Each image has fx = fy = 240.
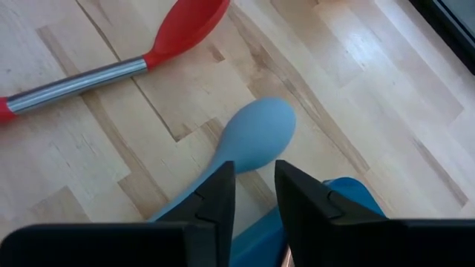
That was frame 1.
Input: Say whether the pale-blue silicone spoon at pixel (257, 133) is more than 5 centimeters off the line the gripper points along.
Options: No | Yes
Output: No
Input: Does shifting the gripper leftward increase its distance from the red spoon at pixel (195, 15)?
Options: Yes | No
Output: No
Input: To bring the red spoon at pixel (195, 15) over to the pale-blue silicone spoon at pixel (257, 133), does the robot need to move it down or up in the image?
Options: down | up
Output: down
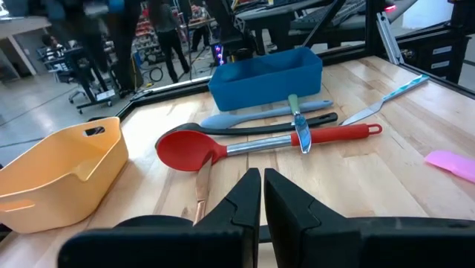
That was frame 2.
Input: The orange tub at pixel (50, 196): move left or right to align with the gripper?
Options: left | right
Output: right
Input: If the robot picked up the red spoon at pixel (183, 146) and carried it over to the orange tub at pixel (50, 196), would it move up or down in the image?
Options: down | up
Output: down
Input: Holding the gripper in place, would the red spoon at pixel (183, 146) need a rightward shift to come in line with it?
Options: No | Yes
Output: Yes
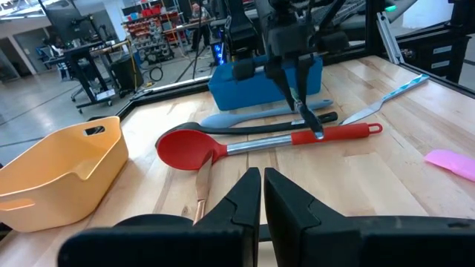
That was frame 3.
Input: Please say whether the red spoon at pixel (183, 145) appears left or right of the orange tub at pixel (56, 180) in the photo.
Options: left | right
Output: right
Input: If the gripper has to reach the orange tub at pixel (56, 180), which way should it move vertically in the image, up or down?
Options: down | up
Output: down
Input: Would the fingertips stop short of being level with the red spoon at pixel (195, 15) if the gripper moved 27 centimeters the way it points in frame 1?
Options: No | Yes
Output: No
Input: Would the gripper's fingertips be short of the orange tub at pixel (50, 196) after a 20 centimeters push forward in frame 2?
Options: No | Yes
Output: No
